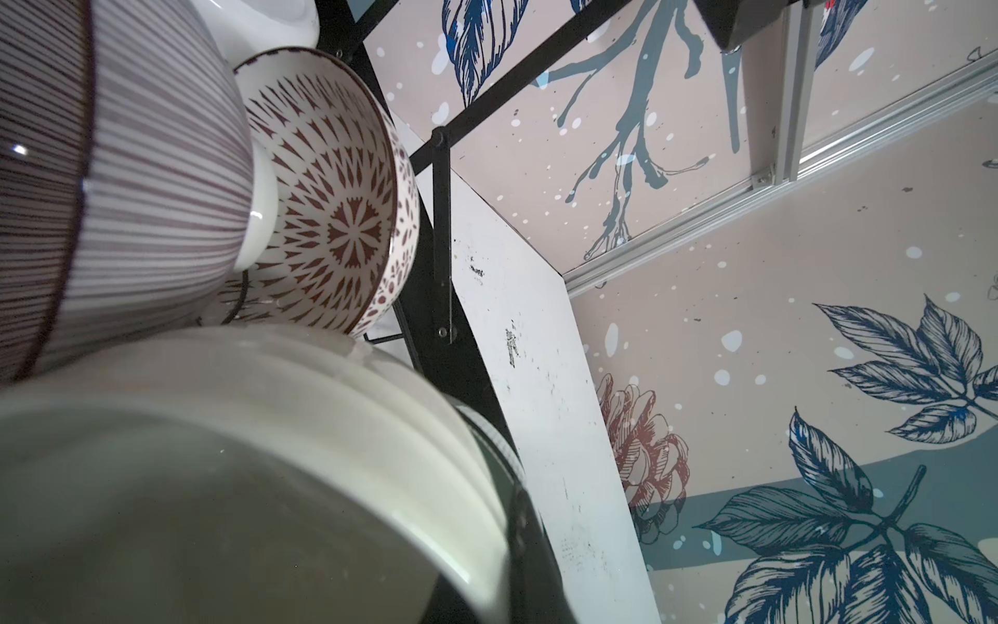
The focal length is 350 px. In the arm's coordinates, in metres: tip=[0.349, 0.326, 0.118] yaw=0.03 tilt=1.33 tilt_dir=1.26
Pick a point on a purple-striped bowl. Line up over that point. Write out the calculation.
Purple-striped bowl: at (126, 154)
Going straight down, the gripper lands at: (265, 548)
Error right in the image ≈ -0.096 m
Error up in the image ≈ 0.036 m
Image right, in the arm's axes = (cos(yaw), sin(yaw)) = (cos(0.03), sin(0.03)) = (1.000, 0.030)
Image up, in the arm's axes = (-sin(yaw), cos(yaw)) = (-0.030, 1.000)
Move = error right × image right + error up × image up = -0.096 × (1.000, 0.030) + 0.036 × (-0.030, 1.000) = (-0.097, 0.033) m
Target = tip + move = (0.349, 0.326) + (-0.097, 0.033) = (0.252, 0.359) m
Distance to move = √((-0.097)² + 0.033²) = 0.102 m
Lined up before moving (within 0.02 m)? 0.102 ≥ 0.02, so no
